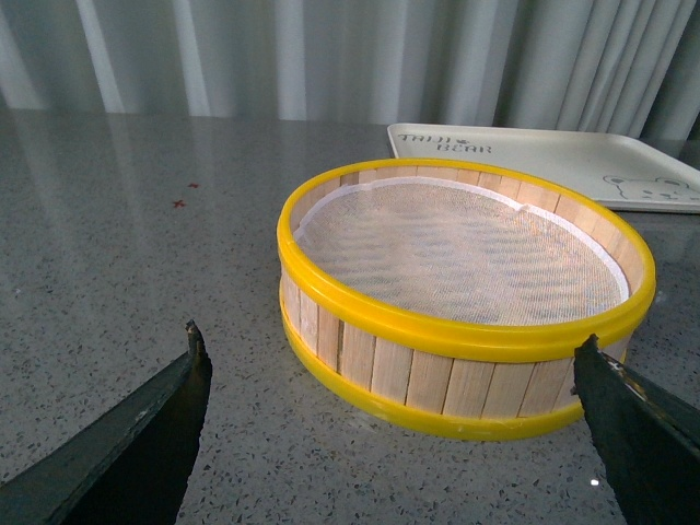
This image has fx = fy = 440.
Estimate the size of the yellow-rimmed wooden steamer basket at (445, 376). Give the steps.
Real size ≈ 17.2 cm
Edges: (281, 263), (632, 334)
Size in the image = √((632 − 281)² + (334 − 263)²) = 358 px
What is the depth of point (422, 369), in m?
0.19
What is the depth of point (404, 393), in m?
0.20
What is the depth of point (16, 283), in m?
0.30
